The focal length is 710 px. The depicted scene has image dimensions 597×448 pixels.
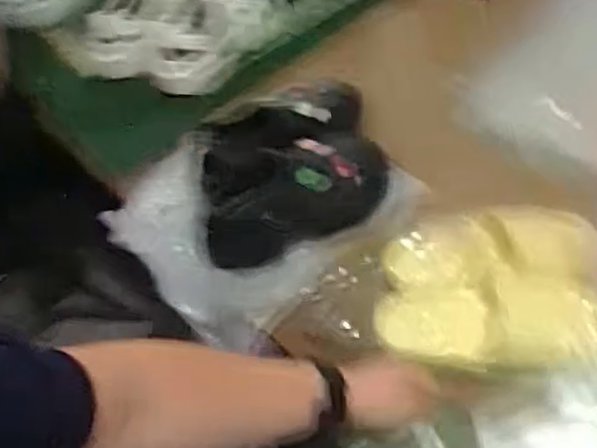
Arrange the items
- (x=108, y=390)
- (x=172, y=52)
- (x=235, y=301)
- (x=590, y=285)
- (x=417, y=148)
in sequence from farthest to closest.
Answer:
(x=417, y=148) > (x=172, y=52) > (x=235, y=301) > (x=590, y=285) > (x=108, y=390)

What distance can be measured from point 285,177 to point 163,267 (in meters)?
0.204

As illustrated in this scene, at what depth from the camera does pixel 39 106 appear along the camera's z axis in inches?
43.85

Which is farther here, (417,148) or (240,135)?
(417,148)

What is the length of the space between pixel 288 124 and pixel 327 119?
0.054 m

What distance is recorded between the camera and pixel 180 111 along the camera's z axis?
1.119 m

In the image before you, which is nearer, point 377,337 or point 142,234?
point 377,337

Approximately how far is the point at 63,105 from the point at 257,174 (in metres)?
0.400

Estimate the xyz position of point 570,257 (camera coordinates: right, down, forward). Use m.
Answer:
(0.308, 0.038, 0.802)

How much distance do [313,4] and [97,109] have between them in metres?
0.412

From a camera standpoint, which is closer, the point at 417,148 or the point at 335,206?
the point at 335,206

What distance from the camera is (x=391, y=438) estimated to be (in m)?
0.670

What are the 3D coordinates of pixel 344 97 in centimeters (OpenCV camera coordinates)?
(6.3, -17.2, 95.1)

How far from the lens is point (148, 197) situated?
99.2 cm

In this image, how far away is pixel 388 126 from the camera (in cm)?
120.1

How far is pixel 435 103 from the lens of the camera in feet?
3.863

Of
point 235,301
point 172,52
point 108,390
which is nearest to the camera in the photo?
point 108,390

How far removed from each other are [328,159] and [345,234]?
10.0 centimetres

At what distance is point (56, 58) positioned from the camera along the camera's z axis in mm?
1129

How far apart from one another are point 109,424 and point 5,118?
759 mm

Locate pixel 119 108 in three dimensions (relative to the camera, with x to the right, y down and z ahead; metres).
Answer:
(-0.287, -0.186, 1.127)

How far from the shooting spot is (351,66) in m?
1.213

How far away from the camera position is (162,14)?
1.114 meters
